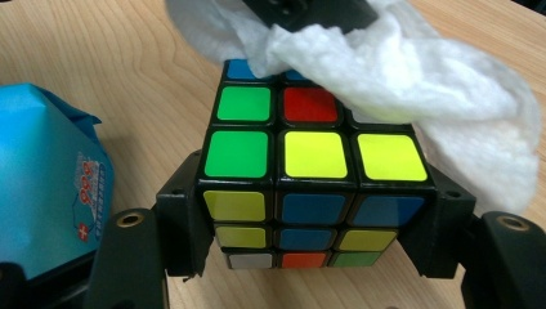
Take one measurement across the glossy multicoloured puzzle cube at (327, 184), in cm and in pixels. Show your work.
Physical size ~ 5.2 cm
Opposite edges: (202, 156), (427, 207)
Size in the image = sqrt((427 - 202)**2 + (207 - 156)**2) = 231 px
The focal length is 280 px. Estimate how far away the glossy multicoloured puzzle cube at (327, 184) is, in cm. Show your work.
Distance = focal length * physical size / size in the image = 280 * 5.2 / 231 = 6.3 cm
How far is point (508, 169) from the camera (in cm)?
7.0
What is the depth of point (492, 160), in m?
0.07
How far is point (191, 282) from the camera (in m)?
0.13
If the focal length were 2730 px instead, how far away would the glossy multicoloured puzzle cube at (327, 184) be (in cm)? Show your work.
Distance = focal length * physical size / size in the image = 2730 * 5.2 / 231 = 61.5 cm
